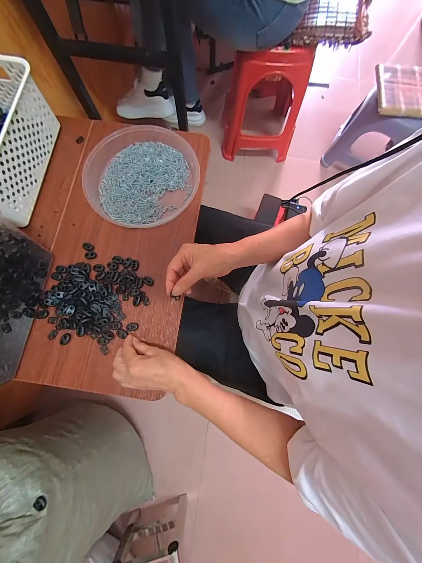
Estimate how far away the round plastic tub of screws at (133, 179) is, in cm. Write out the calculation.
Edges: (81, 176), (199, 176)
True size ≈ 25.3 cm
Size in the image = 199 − 81 = 118 px
Focal length ≈ 210 px
Distance = focal length × true size / size in the image = 210 × 25.3 / 118 = 45.0 cm
